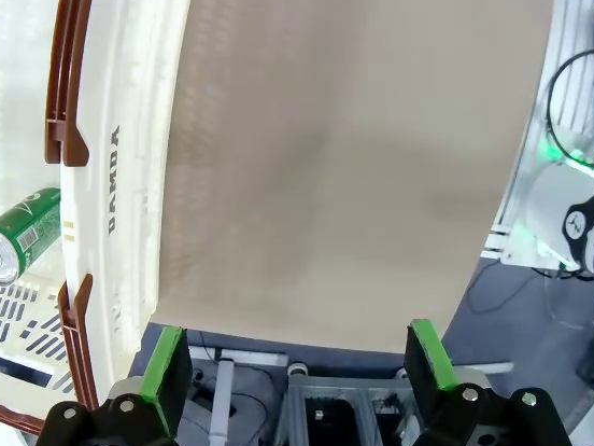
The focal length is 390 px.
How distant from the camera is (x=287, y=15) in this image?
313 mm

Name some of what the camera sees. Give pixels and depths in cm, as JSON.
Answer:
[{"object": "basket", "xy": [100, 122], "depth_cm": 17.6}]

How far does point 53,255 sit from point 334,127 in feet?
1.123

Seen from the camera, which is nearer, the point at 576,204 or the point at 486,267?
the point at 576,204

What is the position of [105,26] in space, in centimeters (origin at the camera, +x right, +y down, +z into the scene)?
(-8.9, -9.2, 15.1)

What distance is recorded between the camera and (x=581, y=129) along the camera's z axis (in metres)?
0.495

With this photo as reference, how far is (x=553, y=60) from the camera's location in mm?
456

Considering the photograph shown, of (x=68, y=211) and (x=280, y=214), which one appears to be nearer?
(x=68, y=211)

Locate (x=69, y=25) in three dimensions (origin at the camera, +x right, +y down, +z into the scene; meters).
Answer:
(-0.095, -0.083, 0.129)

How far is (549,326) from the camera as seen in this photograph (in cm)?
167.2

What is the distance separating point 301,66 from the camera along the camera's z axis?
33.1 cm

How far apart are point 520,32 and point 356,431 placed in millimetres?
1402

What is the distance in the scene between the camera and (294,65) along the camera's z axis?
33.1cm

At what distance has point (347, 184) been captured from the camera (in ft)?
1.243

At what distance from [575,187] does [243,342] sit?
132.4cm

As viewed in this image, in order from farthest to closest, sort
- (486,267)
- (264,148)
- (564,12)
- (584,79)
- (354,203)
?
1. (486,267)
2. (584,79)
3. (564,12)
4. (354,203)
5. (264,148)

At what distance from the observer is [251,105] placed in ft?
1.124

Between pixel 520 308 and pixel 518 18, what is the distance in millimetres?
1639
